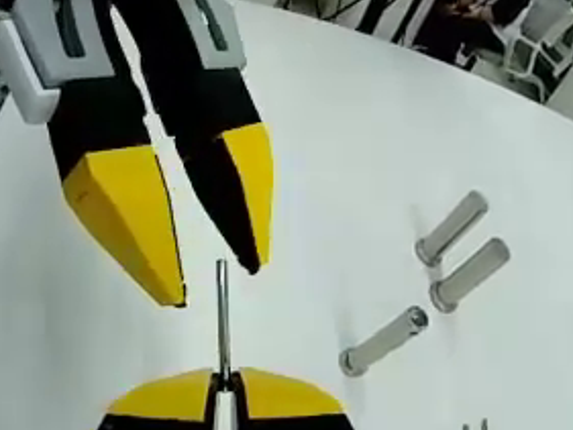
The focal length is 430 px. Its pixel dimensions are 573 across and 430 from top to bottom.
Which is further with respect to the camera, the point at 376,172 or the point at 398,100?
the point at 398,100

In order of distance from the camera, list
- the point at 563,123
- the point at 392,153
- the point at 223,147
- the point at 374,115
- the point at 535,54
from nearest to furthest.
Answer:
the point at 223,147
the point at 392,153
the point at 374,115
the point at 563,123
the point at 535,54

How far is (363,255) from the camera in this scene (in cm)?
29.7

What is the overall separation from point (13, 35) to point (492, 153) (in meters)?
0.510

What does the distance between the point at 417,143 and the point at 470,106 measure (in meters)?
0.189

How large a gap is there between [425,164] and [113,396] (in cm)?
33.9

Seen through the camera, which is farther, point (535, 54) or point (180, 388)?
point (535, 54)

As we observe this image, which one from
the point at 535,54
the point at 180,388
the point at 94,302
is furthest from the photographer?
the point at 535,54

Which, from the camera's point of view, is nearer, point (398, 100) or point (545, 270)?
point (545, 270)

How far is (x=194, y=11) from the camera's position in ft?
0.452

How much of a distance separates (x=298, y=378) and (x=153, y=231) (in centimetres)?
14.9

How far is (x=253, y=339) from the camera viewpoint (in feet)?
0.748

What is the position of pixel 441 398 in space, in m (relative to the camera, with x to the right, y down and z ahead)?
(0.103, 0.117, 0.248)

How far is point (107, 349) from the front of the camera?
0.192 meters

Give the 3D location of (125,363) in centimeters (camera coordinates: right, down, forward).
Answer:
(-7.5, 7.4, 19.2)

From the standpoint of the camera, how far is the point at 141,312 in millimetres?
212

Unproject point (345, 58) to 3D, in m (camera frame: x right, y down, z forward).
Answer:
(0.075, -0.184, 0.489)

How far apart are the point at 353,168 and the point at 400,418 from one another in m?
0.202

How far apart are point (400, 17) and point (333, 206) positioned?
1.873m

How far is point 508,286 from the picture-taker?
0.341 metres

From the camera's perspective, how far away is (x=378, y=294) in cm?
28.1

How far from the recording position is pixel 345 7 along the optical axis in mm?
2014

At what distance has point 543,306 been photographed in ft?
1.133
